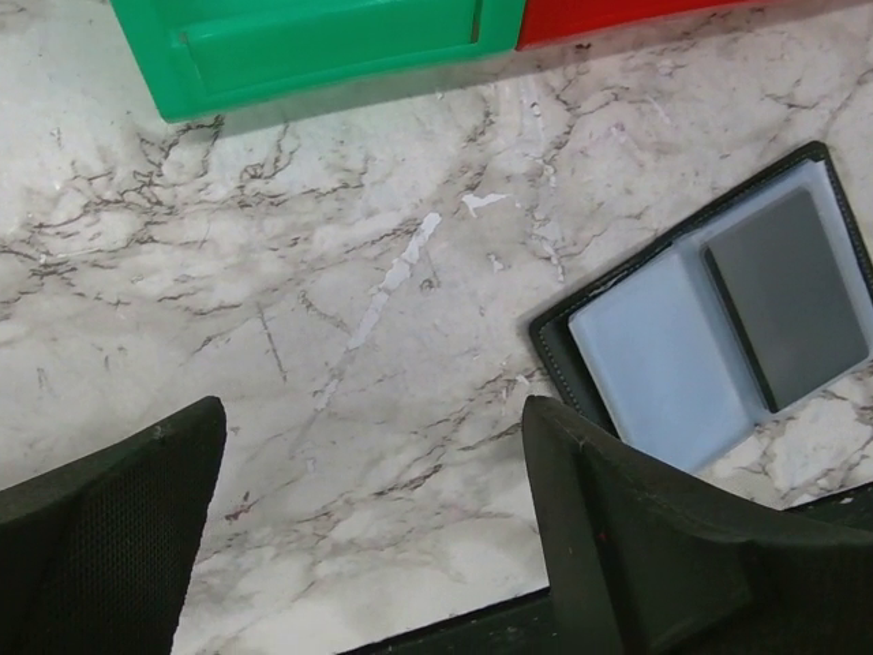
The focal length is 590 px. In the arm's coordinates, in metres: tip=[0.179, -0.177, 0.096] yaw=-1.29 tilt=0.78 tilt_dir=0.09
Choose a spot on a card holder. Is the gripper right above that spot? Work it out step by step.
Card holder: at (735, 317)
Spot straight below the gripper: (340, 356)
Error right in the image ~ 0.168 m
Error up in the image ~ 0.014 m
Image right, in the arm's axes = (cos(yaw), sin(yaw)) = (cos(-1.29), sin(-1.29)) = (0.277, -0.961)
Image up, in the arm's axes = (-sin(yaw), cos(yaw)) = (0.961, 0.277)
Move = error right * image right + error up * image up = 0.168 * (0.277, -0.961) + 0.014 * (0.961, 0.277) = (0.060, -0.158) m
Target = tip + move = (0.179, -0.177) + (0.060, -0.158) = (0.239, -0.335) m
Distance to move = sqrt(0.060**2 + (-0.158)**2) = 0.169 m
Lined up (within 0.02 m)? 0.169 >= 0.02, so no
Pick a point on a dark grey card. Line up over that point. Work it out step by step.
Dark grey card: at (772, 265)
Spot straight below the gripper: (340, 356)
Error right in the image ~ 0.183 m
Error up in the image ~ 0.037 m
Image right, in the arm's axes = (cos(yaw), sin(yaw)) = (cos(-1.29), sin(-1.29)) = (0.277, -0.961)
Image up, in the arm's axes = (-sin(yaw), cos(yaw)) = (0.961, 0.277)
Move = error right * image right + error up * image up = 0.183 * (0.277, -0.961) + 0.037 * (0.961, 0.277) = (0.086, -0.166) m
Target = tip + move = (0.179, -0.177) + (0.086, -0.166) = (0.265, -0.343) m
Distance to move = sqrt(0.086**2 + (-0.166)**2) = 0.187 m
Lined up before moving (within 0.02 m)? 0.187 >= 0.02, so no
